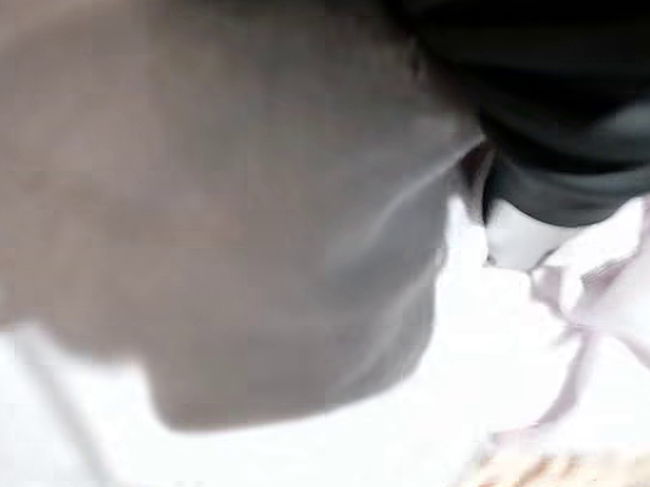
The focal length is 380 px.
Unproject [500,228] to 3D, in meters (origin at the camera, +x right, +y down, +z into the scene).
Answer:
(0.044, -0.004, 0.094)

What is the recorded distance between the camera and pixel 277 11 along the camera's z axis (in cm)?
8.3

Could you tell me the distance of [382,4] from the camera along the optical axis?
0.258ft

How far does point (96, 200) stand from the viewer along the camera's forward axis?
87 millimetres

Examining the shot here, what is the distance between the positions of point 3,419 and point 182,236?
58mm

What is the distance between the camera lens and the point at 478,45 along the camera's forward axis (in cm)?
5.5

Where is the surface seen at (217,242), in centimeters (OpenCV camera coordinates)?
(-2.5, 0.0, 8.8)

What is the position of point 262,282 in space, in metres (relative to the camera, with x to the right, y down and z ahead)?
(-0.014, 0.009, 0.088)

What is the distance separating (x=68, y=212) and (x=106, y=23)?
0.04 m

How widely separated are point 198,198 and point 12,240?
4.2 centimetres

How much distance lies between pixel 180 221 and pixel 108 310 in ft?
0.09

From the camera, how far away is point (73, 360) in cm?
8.8

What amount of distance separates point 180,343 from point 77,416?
0.095 ft

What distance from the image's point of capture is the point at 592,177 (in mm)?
64

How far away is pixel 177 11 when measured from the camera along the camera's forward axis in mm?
85

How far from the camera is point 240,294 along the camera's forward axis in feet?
0.29

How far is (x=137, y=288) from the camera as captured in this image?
3.44 inches

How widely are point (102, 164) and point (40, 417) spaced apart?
0.06 metres
